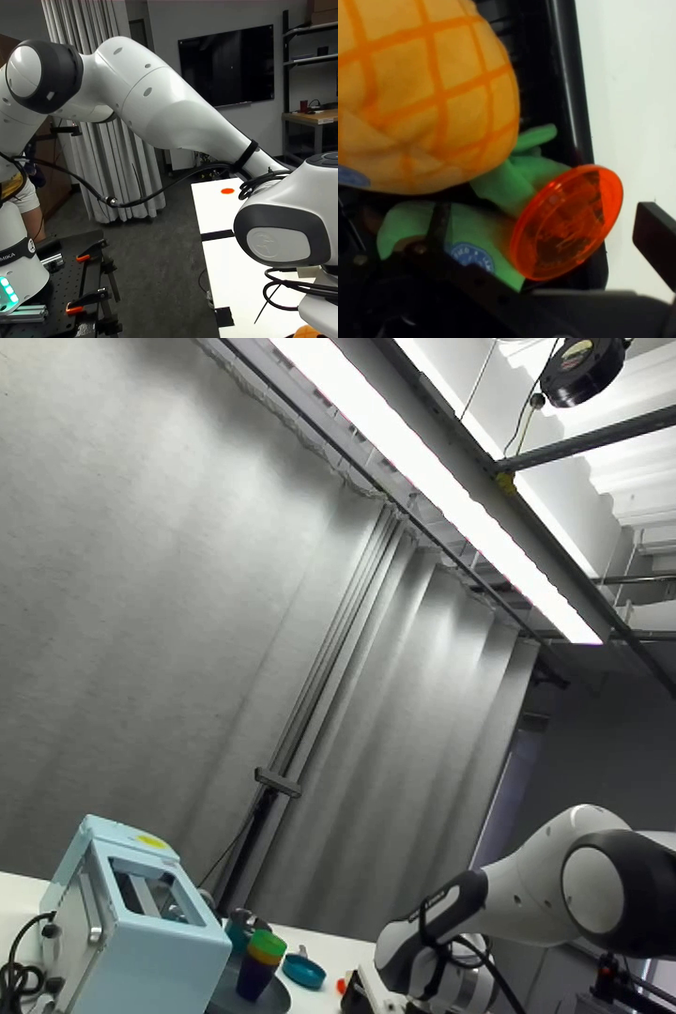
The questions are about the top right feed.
Query: Find the depth of the green plush at x=474, y=225. Use centimeters.
Result: 16.7
Query: Of the black bin at x=572, y=85 and the point at x=641, y=98, which has the smaller depth?
Result: black bin at x=572, y=85
Query: Which is nearest the camera out of the large orange pineapple plush at x=374, y=93 and the translucent orange round disc at x=567, y=223?
Result: large orange pineapple plush
Query: quick q: the point at x=358, y=97 farther from cam than the point at x=610, y=190?
Result: nope
Query: Is the camera more than 30 centimetres away from the point at x=463, y=206?
Result: nope
